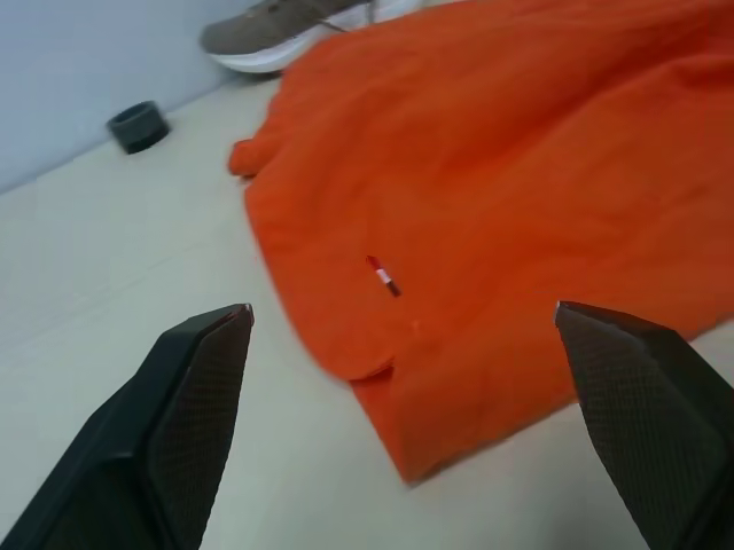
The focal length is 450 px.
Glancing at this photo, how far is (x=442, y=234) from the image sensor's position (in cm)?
21.6

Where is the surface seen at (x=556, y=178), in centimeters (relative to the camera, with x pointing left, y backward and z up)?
(-8.9, -21.2, 4.7)

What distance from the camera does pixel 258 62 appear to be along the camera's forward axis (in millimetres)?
540

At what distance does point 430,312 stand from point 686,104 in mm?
174

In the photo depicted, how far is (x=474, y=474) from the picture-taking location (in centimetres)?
14.6

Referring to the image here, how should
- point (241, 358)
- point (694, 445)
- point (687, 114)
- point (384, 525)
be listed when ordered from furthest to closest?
point (687, 114)
point (384, 525)
point (241, 358)
point (694, 445)

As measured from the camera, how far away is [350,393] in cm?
18.6

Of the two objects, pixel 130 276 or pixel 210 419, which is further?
pixel 130 276

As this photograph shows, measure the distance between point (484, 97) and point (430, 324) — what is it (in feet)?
0.449

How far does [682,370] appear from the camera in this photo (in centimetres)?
6.6

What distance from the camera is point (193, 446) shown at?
6.8cm

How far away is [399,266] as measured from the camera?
214 mm

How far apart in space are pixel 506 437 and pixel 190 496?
0.113 m

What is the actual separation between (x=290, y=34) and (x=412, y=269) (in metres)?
0.436

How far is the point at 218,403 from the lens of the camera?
8.0 centimetres

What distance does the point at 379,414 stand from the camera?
0.556 ft

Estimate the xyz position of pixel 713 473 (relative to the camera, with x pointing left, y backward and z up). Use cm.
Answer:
(-4.5, -5.8, -2.6)

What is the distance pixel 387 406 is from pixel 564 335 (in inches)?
3.46

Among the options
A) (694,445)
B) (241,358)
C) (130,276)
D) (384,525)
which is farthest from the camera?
(130,276)

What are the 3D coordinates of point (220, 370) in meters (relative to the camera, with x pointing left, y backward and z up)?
(0.027, -0.082, -0.017)

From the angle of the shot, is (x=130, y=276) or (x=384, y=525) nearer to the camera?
(x=384, y=525)

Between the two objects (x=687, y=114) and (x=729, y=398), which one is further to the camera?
(x=687, y=114)

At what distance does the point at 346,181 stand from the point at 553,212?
0.368 ft
